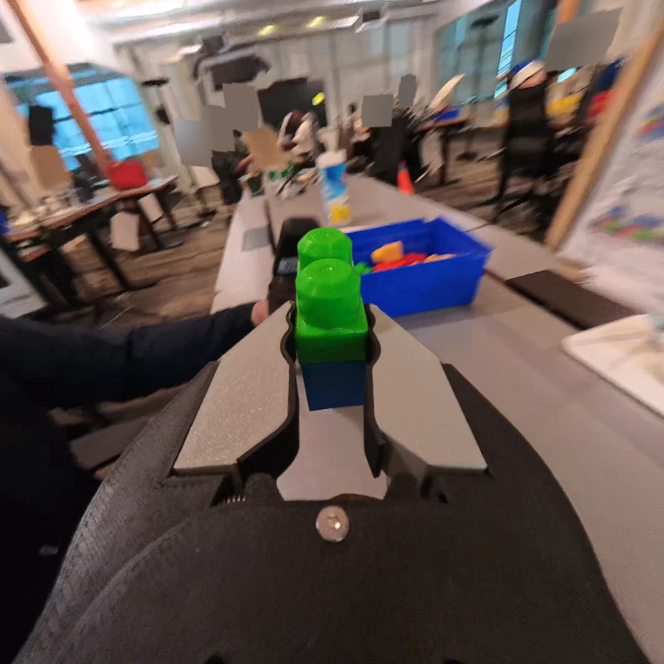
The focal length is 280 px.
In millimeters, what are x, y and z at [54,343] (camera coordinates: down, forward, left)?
(15, 371, 369)

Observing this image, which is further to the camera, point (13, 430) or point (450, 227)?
point (450, 227)

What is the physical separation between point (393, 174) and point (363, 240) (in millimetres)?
1875

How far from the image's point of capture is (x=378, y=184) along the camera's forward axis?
139.0cm

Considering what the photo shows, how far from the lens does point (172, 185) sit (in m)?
4.109

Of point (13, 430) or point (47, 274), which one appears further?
point (47, 274)

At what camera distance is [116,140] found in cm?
462.0

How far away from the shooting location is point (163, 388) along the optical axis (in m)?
0.458

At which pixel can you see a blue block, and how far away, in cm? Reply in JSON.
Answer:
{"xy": [334, 384], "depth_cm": 13.6}

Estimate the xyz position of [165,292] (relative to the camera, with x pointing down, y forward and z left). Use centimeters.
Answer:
(-37.7, 267.7, 160.0)

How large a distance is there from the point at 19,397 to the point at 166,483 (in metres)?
0.423

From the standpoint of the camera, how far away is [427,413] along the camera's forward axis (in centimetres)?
7.6

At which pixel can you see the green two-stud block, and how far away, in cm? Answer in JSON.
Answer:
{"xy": [328, 323], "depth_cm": 11.3}

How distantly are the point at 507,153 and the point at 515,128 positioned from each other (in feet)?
0.689

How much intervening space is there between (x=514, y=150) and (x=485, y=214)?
0.583 metres

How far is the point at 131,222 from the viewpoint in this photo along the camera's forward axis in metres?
3.528

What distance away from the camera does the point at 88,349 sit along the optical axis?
39.4cm

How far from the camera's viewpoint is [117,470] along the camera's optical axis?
61 mm

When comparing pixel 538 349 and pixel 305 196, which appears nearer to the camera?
pixel 538 349
